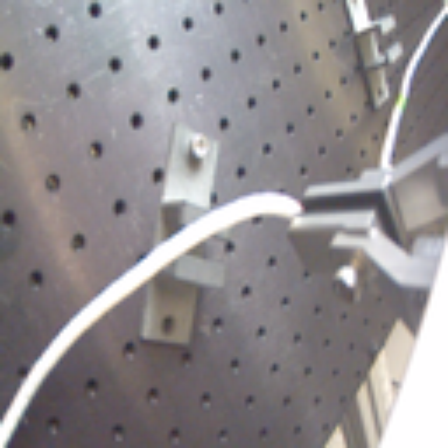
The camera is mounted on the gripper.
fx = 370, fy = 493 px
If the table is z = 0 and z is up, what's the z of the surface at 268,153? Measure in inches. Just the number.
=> 0.0
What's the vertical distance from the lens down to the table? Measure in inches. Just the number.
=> 7.0
